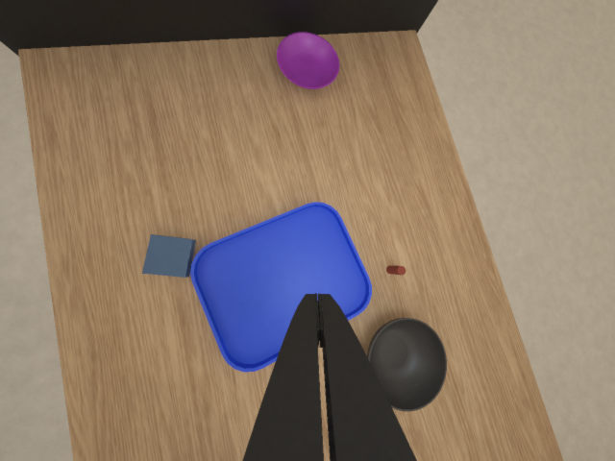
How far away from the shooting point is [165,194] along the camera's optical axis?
0.412 meters

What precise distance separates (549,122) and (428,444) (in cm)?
211.7

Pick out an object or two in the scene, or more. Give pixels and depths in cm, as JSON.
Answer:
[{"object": "cylinder", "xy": [396, 270], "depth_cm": 42.9}, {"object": "bowl", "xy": [408, 363], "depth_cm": 44.0}, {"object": "box", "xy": [169, 255], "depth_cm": 38.0}, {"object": "tray", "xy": [275, 279], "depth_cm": 42.1}]

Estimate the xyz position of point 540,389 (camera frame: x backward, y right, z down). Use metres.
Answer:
(-1.175, 1.270, 0.867)

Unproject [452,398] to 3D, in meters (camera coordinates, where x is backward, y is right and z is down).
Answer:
(-0.450, 0.302, 0.350)

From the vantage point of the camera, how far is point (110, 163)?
40.3 cm

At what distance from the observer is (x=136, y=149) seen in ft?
1.362

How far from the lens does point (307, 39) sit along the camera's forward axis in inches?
19.38

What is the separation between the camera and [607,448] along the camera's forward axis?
1.193m

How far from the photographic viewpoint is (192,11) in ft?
1.362

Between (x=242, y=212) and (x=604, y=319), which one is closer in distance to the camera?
(x=242, y=212)

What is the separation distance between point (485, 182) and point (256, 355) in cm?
158.3

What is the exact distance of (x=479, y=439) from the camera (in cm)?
44.7

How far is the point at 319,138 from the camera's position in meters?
0.484

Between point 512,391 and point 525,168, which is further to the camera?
point 525,168

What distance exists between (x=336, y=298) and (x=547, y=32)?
2.650m

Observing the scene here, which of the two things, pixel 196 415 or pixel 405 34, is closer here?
pixel 196 415

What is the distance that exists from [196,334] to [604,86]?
303.5 cm
